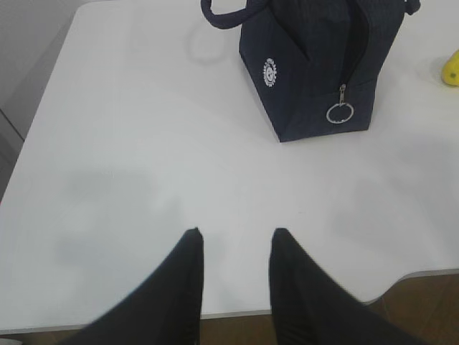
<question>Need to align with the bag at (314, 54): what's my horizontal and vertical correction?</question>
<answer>right 3.1 in, up 1.9 in</answer>
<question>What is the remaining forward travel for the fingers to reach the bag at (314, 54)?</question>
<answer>10.5 in</answer>
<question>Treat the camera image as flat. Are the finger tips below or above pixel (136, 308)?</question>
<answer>above</answer>
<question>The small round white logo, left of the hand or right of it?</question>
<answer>right</answer>
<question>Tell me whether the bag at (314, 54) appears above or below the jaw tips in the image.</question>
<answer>above</answer>
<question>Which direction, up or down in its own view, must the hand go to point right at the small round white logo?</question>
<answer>up</answer>
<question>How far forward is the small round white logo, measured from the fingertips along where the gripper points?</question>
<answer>13.7 in</answer>
